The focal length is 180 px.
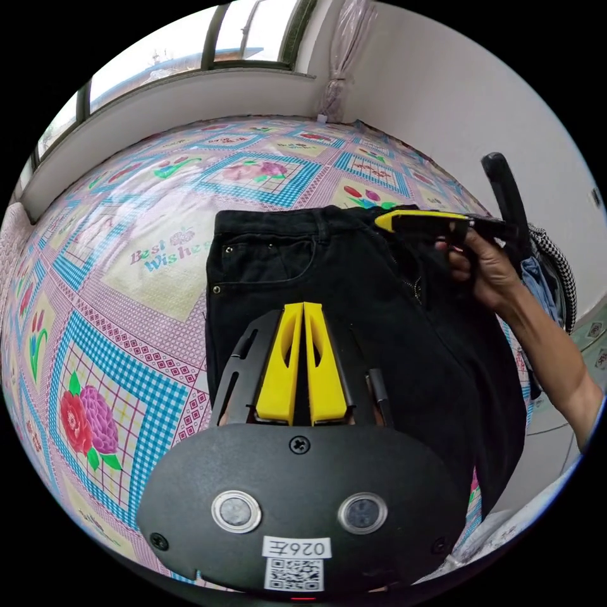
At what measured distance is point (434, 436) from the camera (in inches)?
5.52

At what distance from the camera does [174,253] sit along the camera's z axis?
0.199m

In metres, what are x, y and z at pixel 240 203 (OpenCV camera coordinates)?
(-0.115, -0.181, 0.264)

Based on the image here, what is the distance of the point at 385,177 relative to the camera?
461mm

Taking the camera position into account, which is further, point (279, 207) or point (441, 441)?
point (279, 207)

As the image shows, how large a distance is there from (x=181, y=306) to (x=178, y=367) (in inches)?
2.69

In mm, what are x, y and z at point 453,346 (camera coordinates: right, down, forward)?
(187, 47, 180)

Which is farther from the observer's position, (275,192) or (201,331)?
(275,192)

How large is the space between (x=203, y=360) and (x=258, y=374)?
4.62 inches

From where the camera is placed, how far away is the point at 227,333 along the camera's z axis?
15.9 cm

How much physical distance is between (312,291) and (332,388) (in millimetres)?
134

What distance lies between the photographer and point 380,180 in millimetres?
436

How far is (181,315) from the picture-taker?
0.168 m

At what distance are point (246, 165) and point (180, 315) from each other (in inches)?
15.48

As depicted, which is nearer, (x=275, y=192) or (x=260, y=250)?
(x=260, y=250)

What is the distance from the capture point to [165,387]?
5.30 inches

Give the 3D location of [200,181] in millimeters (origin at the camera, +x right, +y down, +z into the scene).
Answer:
(-230, -276, 284)

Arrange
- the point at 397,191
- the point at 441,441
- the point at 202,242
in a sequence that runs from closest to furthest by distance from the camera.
the point at 441,441 → the point at 202,242 → the point at 397,191

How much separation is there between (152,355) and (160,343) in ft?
0.056

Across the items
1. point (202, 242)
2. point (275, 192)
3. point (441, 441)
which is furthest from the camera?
point (275, 192)

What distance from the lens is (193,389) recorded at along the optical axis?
0.466ft

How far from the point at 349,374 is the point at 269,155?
1.878ft

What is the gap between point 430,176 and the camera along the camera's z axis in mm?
721
